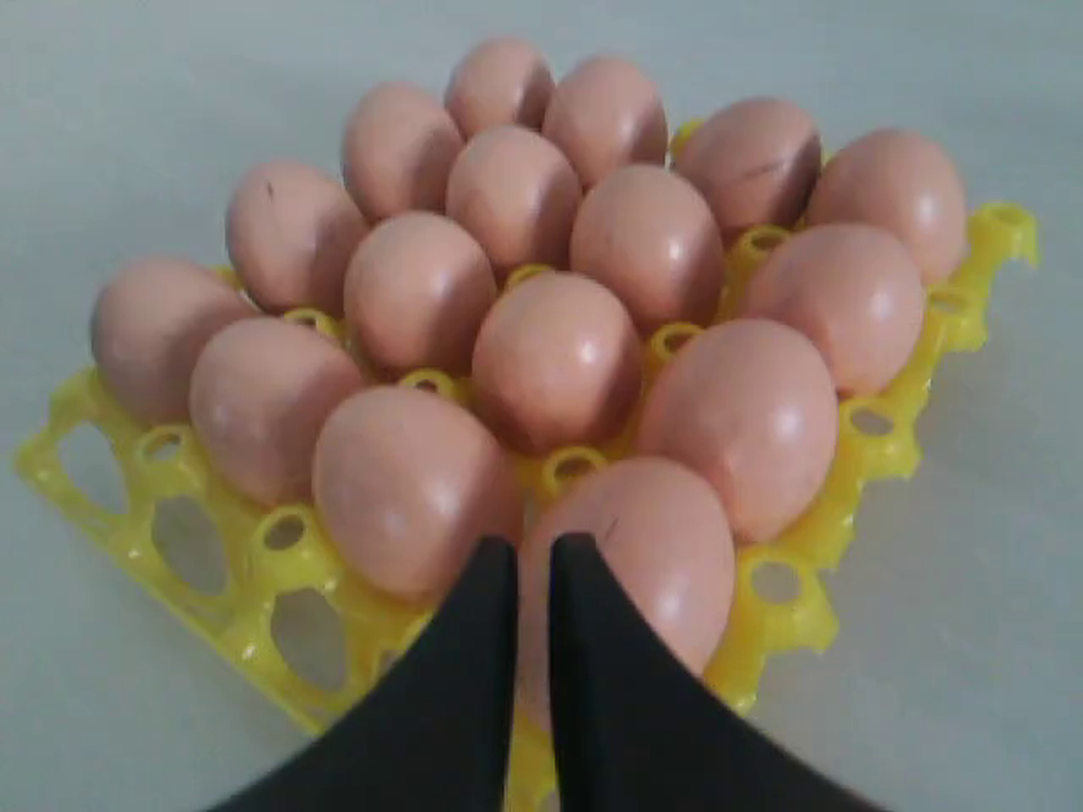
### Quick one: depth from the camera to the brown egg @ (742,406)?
Close to 16.1 cm.

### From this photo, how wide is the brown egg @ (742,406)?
3.9 cm, roughly.

